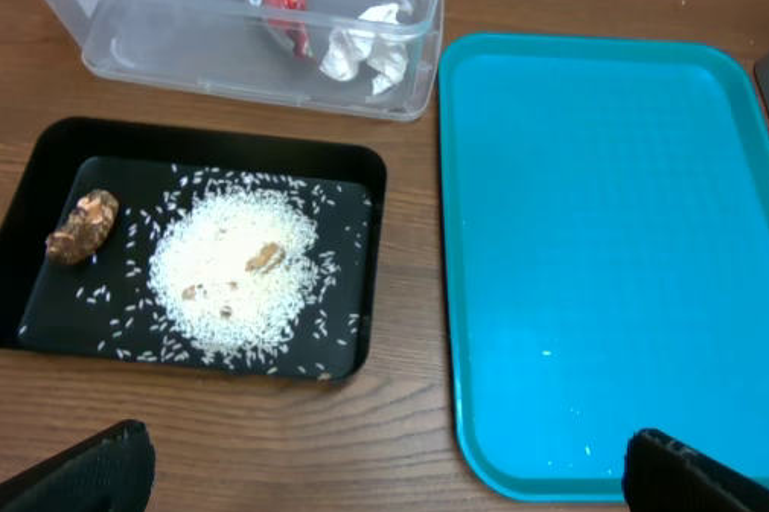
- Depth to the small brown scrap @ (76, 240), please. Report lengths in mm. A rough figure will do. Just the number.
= 358
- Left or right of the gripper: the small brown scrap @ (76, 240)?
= left
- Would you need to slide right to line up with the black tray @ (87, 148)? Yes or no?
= No.
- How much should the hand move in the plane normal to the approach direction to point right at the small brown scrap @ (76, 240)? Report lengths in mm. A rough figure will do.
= 229 to the left, 64 down
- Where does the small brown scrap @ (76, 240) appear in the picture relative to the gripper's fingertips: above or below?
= Above.
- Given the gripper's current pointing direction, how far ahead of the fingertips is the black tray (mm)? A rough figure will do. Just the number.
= 333
